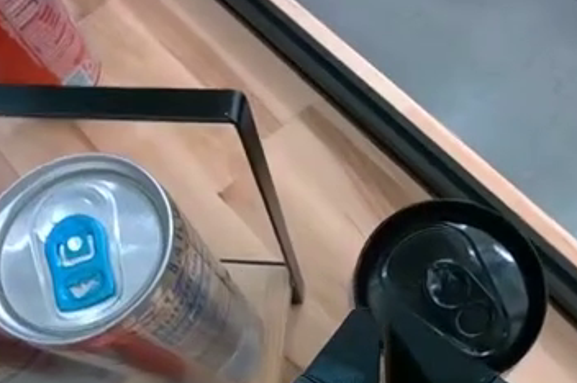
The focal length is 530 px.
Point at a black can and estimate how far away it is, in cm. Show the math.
Position in the image: (449, 265)
Endpoints: (372, 235), (544, 313)
Apparent span = sqrt((544 - 372)^2 + (313 - 235)^2) = 189 px
Actual span ≈ 5.2 cm
Depth = focal length * actual span / apparent span = 530 * 5.2 / 189 = 14.6 cm
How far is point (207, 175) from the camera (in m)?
0.340
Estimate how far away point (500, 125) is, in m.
1.264
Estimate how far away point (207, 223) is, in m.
0.329
